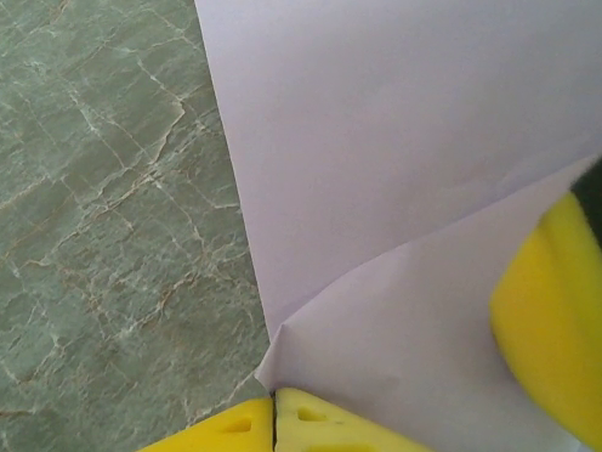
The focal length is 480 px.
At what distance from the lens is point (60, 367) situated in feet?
0.35

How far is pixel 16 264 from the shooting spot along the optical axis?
118 millimetres

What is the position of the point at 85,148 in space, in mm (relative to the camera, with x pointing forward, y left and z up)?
(127, 58, 21)

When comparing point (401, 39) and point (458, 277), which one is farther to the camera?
point (401, 39)

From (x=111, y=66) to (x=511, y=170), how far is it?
11.1cm

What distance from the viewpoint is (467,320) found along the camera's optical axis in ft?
0.30

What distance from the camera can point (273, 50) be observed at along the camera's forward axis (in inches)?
5.03

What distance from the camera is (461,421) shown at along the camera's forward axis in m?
0.09

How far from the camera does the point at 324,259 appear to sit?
0.10m

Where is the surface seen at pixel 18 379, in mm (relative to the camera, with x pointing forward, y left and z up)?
(106, 66, -36)

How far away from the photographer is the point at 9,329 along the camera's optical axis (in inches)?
4.37

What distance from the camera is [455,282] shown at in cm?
9.6

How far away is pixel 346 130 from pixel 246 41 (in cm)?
4.0

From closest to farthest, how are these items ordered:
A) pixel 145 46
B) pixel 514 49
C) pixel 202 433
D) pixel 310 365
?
pixel 202 433
pixel 310 365
pixel 514 49
pixel 145 46

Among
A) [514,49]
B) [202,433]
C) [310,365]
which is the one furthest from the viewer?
[514,49]

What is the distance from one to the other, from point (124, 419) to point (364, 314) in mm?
56

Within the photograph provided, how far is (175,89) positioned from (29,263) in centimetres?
5.9

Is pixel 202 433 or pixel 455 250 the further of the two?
pixel 455 250

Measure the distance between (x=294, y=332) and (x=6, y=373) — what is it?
2.74 inches

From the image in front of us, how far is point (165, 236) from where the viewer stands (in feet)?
0.37

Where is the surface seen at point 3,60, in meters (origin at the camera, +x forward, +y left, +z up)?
(0.145, 0.093, 0.052)

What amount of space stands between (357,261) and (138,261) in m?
0.05

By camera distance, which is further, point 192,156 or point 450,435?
point 192,156
